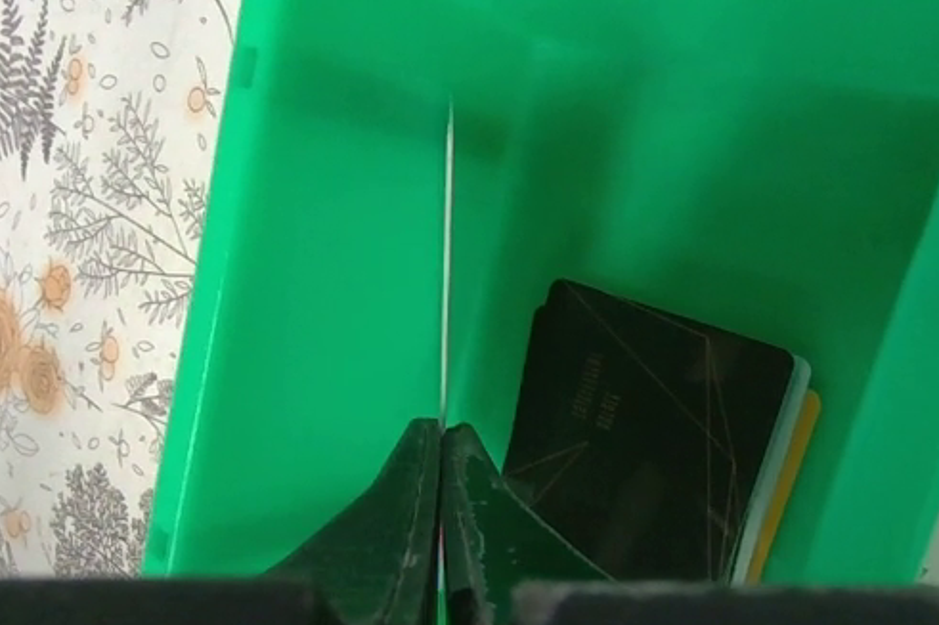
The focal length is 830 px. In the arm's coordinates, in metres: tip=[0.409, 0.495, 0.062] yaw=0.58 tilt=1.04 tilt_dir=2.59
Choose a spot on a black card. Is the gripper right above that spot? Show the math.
Black card: at (651, 390)
Spot straight below the gripper: (555, 424)
Gap right in the picture ≈ 0.023 m
Gap up in the picture ≈ 0.008 m
Picture right, in the arm's axes = (cos(yaw), sin(yaw)) = (cos(0.58), sin(0.58)) = (0.836, 0.548)
Picture up, in the arm's axes = (-sin(yaw), cos(yaw)) = (-0.548, 0.836)
Move = gap right × picture right + gap up × picture up = 0.023 × (0.836, 0.548) + 0.008 × (-0.548, 0.836) = (0.015, 0.019) m
Goal = tip + move = (0.409, 0.495) + (0.015, 0.019) = (0.424, 0.514) m
Distance to move = √(0.015² + 0.019²) = 0.024 m
Lined up (within 0.02 m)? 0.024 ≥ 0.02, so no
